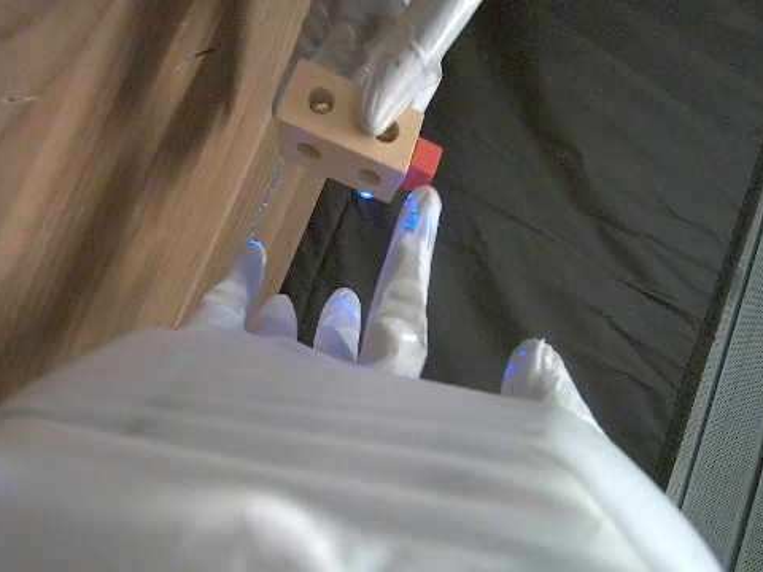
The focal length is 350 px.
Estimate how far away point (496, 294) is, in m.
0.676
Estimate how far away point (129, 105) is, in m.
0.174
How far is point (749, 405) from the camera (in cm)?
110.3
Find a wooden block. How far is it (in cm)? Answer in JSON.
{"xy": [318, 102], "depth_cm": 16.0}
